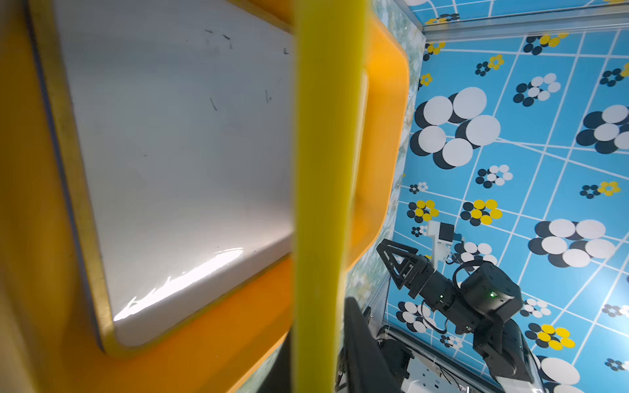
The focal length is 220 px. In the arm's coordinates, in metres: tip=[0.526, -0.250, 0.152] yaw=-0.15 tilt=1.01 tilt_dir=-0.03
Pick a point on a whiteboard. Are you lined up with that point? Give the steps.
Whiteboard: at (180, 71)
Going straight down, the gripper lands at: (182, 229)
Offset right in the image: about 0.019 m
Offset up in the image: about 0.095 m
Image right, in the arm's axes = (cos(yaw), sin(yaw)) = (cos(-0.15), sin(-0.15)) = (0.989, -0.149)
Image up, in the arm's axes = (-sin(yaw), cos(yaw)) = (0.149, 0.989)
Move = offset right * image right + offset up * image up = 0.019 * (0.989, -0.149) + 0.095 * (0.149, 0.989) = (0.033, 0.091) m
New position = tip + move = (0.526, -0.250) + (0.033, 0.091) = (0.559, -0.159) m
Distance to move = sqrt(0.033^2 + 0.091^2) = 0.097 m
Lined up (within 0.02 m)? 0.097 >= 0.02, so no
